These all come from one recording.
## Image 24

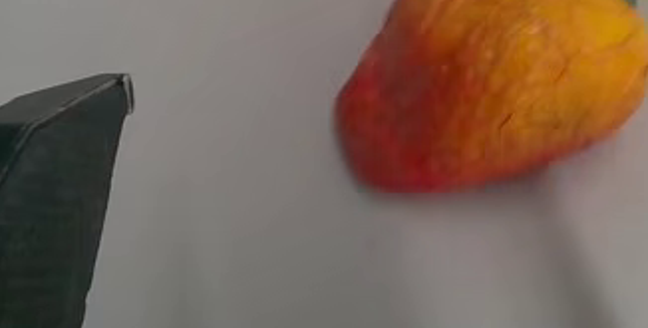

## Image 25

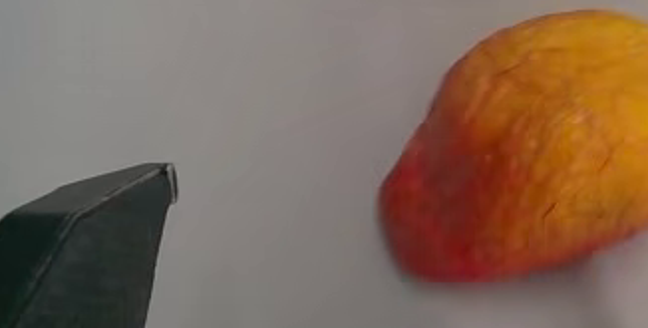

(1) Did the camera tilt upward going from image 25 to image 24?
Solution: no
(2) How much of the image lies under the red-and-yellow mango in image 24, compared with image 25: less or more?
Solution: more
